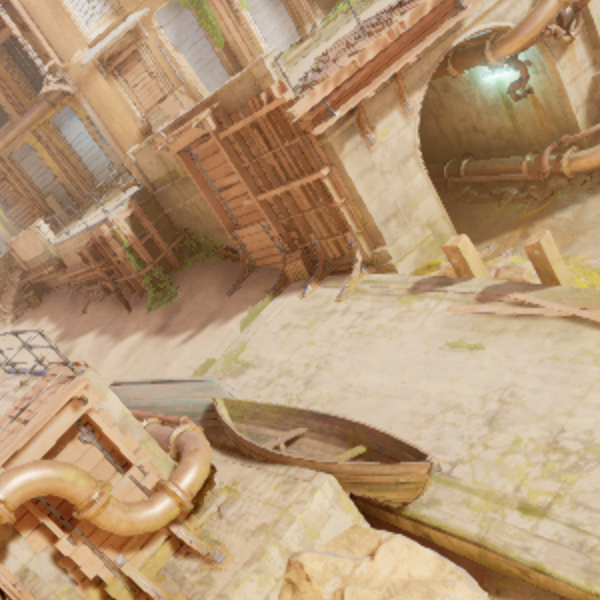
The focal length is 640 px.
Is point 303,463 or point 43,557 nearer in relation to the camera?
point 43,557

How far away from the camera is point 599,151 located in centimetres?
1829

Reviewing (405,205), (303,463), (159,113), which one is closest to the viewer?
(303,463)

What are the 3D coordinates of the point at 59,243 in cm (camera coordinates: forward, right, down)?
(2549, -971, -223)

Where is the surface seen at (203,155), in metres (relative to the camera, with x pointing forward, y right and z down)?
(18.98, -2.85, -3.90)

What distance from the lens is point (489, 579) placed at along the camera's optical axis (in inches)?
381

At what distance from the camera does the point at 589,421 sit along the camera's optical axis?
10715 millimetres

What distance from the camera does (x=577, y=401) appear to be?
11160mm

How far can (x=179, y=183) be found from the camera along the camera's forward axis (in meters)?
20.9

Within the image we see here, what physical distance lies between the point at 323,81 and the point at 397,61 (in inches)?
77.1

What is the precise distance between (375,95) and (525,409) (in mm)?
8472

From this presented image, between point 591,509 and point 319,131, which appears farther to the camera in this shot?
point 319,131

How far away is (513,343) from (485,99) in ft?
34.3

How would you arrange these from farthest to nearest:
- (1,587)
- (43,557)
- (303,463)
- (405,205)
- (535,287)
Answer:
(405,205)
(535,287)
(303,463)
(43,557)
(1,587)

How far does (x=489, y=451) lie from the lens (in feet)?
35.8

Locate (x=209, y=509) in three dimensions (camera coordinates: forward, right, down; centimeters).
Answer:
(1073, -159, 368)

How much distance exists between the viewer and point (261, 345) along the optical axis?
54.8 ft

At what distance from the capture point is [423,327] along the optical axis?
14.5 metres

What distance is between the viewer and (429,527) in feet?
33.4

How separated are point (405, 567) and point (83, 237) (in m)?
18.3

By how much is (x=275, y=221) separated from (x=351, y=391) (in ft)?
21.6

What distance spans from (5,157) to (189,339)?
66.6 feet

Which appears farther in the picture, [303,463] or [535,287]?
[535,287]
